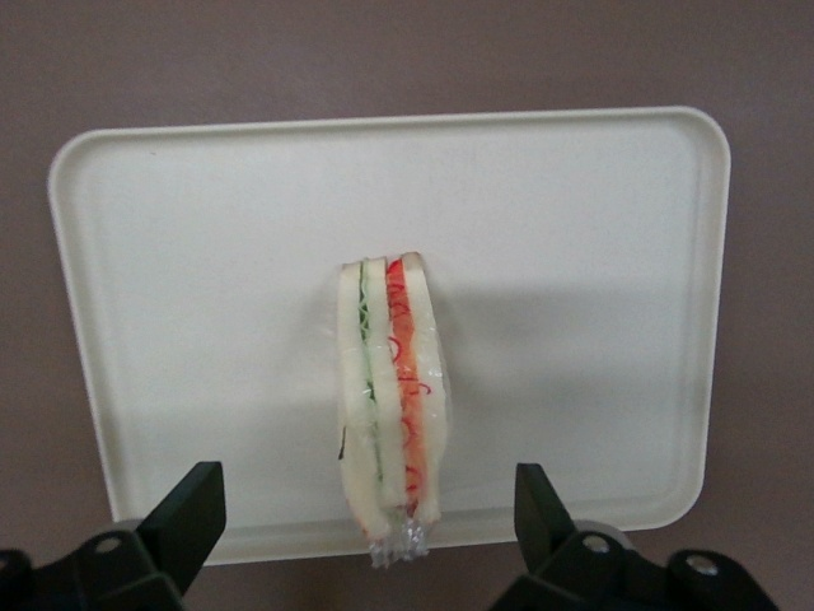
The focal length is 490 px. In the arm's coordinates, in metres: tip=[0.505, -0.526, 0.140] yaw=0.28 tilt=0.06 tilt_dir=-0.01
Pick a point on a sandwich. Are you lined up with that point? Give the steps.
Sandwich: pixel (388, 407)
Where the gripper would land: (375, 399)
Offset right in the image: about 0.005 m
Offset up in the image: about -0.005 m
Image right, in the arm's axes = (cos(yaw), sin(yaw)) = (cos(0.28), sin(0.28)) = (0.961, 0.276)
Image up, in the arm's axes = (-sin(yaw), cos(yaw)) = (-0.276, 0.961)
Move = offset right * image right + offset up * image up = 0.005 * (0.961, 0.276) + (-0.005) * (-0.276, 0.961) = (0.006, -0.003) m
Target = tip + move = (0.505, -0.526) + (0.006, -0.003) = (0.511, -0.529) m
Length of the move = sqrt(0.006^2 + (-0.003)^2) = 0.007 m
Lined up (within 0.02 m)? 0.007 < 0.02, so yes
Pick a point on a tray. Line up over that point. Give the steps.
Tray: pixel (192, 255)
Where the gripper would land: (375, 399)
Offset right in the image: about -0.104 m
Offset up in the image: about 0.063 m
Image right, in the arm's axes = (cos(yaw), sin(yaw)) = (cos(0.28), sin(0.28)) = (0.961, 0.276)
Image up, in the arm's axes = (-sin(yaw), cos(yaw)) = (-0.276, 0.961)
Move = offset right * image right + offset up * image up = -0.104 * (0.961, 0.276) + 0.063 * (-0.276, 0.961) = (-0.117, 0.032) m
Target = tip + move = (0.505, -0.526) + (-0.117, 0.032) = (0.388, -0.494) m
Length of the move = sqrt((-0.117)^2 + 0.032^2) = 0.121 m
Lined up to begin with (within 0.02 m)? 0.121 >= 0.02, so no
